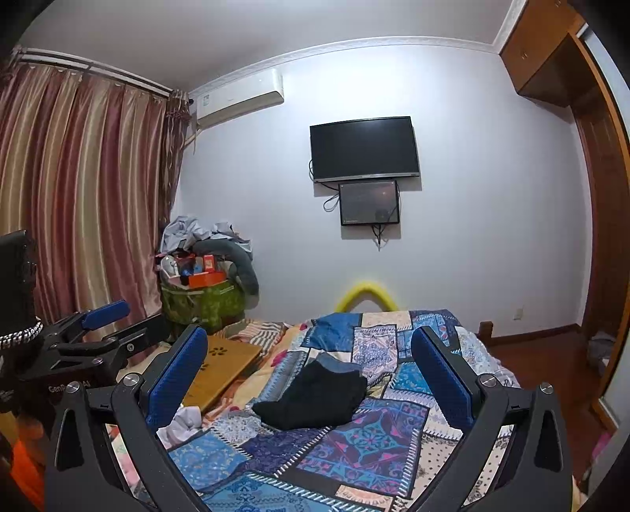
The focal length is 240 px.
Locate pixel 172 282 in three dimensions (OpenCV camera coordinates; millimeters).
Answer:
(-1035, 157, 1652)

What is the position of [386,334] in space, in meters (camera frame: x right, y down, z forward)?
(0.298, 0.280, 0.869)

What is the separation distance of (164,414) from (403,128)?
1.777 m

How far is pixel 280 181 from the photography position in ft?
5.829

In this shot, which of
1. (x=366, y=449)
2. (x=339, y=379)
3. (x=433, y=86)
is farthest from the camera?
(x=433, y=86)

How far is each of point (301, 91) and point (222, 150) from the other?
84.9 cm

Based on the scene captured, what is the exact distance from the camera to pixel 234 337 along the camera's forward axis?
1.141 metres

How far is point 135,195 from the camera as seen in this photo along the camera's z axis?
1538 mm

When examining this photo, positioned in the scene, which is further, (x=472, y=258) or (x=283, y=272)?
(x=283, y=272)

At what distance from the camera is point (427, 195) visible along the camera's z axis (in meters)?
1.477

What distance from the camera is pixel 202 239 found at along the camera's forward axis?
180.4cm

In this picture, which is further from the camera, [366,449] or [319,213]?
[319,213]

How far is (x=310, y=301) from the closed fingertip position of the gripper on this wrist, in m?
1.741

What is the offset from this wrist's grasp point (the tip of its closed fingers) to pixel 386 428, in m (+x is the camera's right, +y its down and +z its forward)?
(0.166, 0.322, 0.283)

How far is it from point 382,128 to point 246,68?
1389mm

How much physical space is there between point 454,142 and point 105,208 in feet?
8.214

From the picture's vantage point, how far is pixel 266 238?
1.882 metres

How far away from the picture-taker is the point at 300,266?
1.832 m

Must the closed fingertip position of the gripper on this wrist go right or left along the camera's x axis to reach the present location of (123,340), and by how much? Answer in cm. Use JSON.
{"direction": "left", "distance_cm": 11.8}

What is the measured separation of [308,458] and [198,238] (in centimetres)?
179.9

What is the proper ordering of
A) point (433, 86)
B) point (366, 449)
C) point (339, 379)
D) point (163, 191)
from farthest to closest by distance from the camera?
point (163, 191) > point (433, 86) > point (339, 379) > point (366, 449)

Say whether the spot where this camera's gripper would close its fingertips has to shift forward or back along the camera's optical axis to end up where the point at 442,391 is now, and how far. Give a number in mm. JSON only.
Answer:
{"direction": "back", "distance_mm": 51}

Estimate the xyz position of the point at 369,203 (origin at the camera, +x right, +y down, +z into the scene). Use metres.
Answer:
(0.406, -0.380, 1.535)

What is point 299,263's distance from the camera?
6.006 ft

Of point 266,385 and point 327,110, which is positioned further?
point 327,110

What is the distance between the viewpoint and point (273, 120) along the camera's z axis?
1.714 m

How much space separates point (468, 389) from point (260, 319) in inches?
80.38
